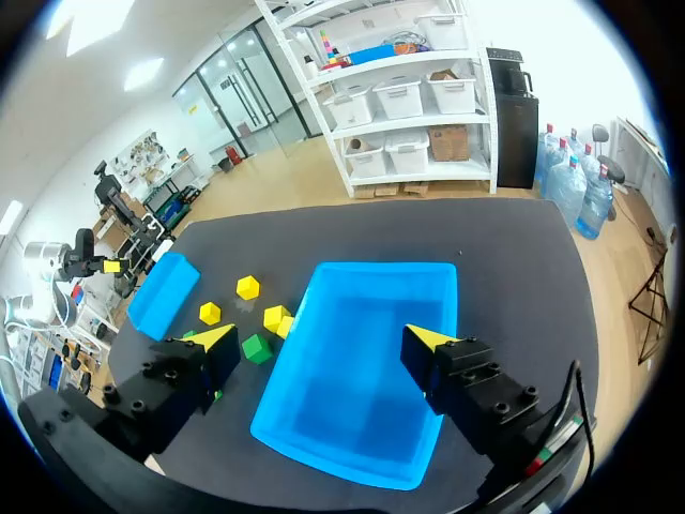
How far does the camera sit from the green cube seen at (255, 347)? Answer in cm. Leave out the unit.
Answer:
29.1
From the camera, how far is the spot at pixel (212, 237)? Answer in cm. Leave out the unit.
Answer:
65.4
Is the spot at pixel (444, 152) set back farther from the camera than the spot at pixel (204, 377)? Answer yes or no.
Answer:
yes
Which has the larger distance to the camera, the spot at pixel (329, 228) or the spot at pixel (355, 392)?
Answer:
spot at pixel (329, 228)
